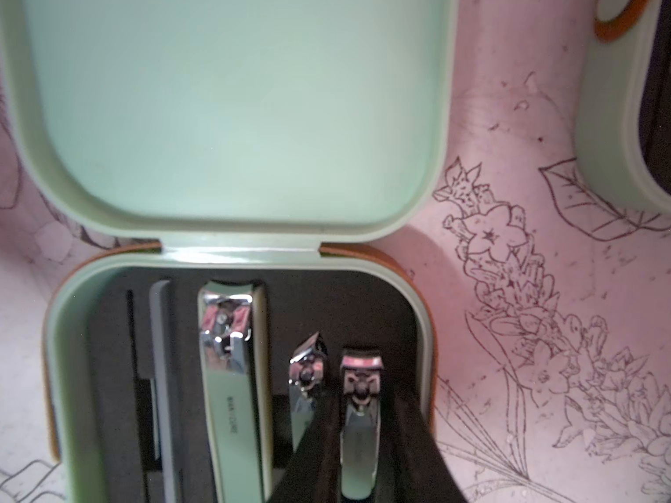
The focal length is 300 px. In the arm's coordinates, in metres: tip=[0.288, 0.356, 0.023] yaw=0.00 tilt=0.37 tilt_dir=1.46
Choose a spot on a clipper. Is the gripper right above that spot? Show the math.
Clipper: at (362, 378)
Where the gripper would land: (366, 379)
Error right in the image ≈ -0.002 m
Error up in the image ≈ 0.013 m
Image right, in the arm's axes = (cos(yaw), sin(yaw)) = (cos(0.00), sin(0.00)) = (1.000, 0.000)
Image up, in the arm's axes = (-sin(yaw), cos(yaw)) = (0.000, 1.000)
Move = error right * image right + error up * image up = -0.002 * (1.000, 0.000) + 0.013 * (0.000, 1.000) = (-0.002, 0.013) m
New position = tip + move = (0.288, 0.356) + (-0.002, 0.013) = (0.286, 0.369) m
Distance to move = sqrt((-0.002)^2 + 0.013^2) = 0.013 m
Lined up (within 0.02 m)? 0.013 < 0.02, so yes
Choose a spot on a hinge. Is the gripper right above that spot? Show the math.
Hinge: at (243, 249)
Where the gripper would land: (366, 379)
Error right in the image ≈ -0.035 m
Error up in the image ≈ 0.048 m
Image right, in the arm's axes = (cos(yaw), sin(yaw)) = (cos(0.00), sin(0.00)) = (1.000, 0.000)
Image up, in the arm's axes = (-sin(yaw), cos(yaw)) = (0.000, 1.000)
Move = error right * image right + error up * image up = -0.035 * (1.000, 0.000) + 0.048 * (0.000, 1.000) = (-0.035, 0.048) m
New position = tip + move = (0.288, 0.356) + (-0.035, 0.048) = (0.253, 0.404) m
Distance to move = sqrt((-0.035)^2 + 0.048^2) = 0.059 m
Lined up (within 0.02 m)? 0.059 >= 0.02, so no
